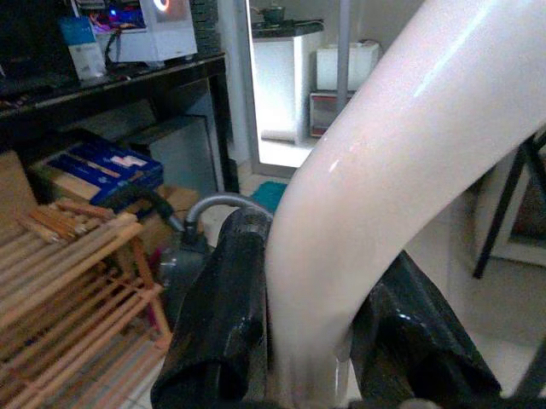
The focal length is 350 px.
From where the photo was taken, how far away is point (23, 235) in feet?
2.429

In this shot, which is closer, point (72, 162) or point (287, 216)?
point (287, 216)

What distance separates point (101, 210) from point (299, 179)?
2.619ft

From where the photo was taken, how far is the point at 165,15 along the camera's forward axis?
1.049m

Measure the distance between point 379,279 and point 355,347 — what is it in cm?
1.4

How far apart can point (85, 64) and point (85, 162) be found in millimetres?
272

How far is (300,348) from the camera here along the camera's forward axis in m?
0.066

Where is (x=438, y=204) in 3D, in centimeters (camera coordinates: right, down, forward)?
(2.9, 0.1, 6.1)

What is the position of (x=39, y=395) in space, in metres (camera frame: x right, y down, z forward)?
(-0.418, 0.352, 0.618)

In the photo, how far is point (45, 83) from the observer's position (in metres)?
0.825

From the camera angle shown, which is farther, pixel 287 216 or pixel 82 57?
pixel 82 57

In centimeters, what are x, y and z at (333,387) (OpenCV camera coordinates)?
(1.3, 4.0, 7.3)

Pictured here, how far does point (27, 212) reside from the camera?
773 mm

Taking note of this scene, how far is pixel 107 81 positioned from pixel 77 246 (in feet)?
1.614

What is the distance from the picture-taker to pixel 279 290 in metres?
0.064

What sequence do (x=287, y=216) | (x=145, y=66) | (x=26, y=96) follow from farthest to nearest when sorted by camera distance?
(x=145, y=66) > (x=26, y=96) > (x=287, y=216)

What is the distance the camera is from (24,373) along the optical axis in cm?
70.2

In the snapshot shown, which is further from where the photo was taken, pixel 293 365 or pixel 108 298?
pixel 108 298

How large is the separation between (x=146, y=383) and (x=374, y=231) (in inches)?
38.74

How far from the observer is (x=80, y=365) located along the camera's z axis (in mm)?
681

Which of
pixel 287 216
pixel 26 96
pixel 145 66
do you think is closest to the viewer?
pixel 287 216

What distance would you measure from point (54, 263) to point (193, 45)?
86.0 centimetres

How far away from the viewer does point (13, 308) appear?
22.59 inches
